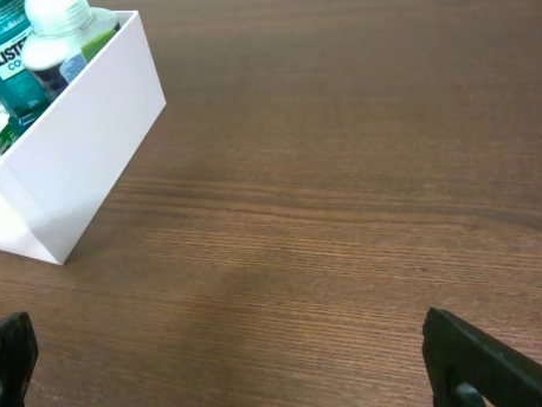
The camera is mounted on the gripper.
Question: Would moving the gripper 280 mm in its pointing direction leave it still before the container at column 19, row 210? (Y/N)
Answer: N.

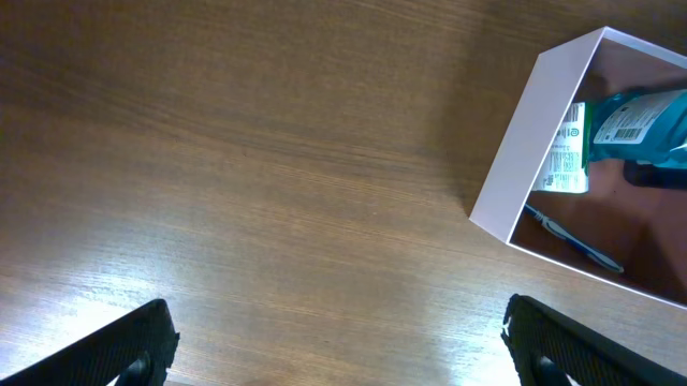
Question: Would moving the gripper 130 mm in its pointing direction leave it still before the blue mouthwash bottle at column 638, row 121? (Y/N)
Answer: Y.

